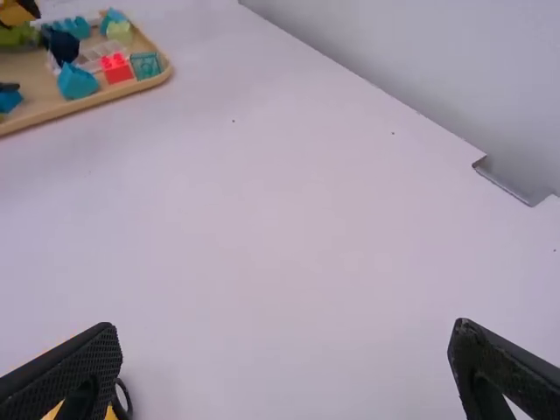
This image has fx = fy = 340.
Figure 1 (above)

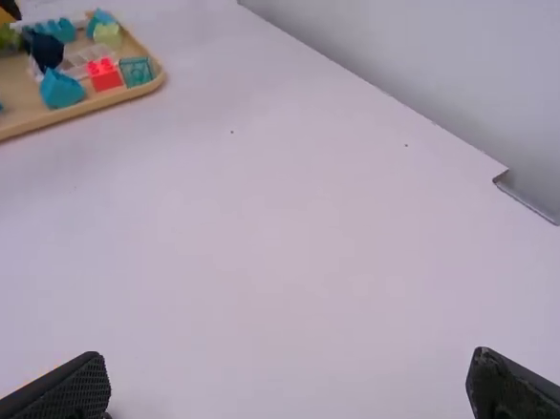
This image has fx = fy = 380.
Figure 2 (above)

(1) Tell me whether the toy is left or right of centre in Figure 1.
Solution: left
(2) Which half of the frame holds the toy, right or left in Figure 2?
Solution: left
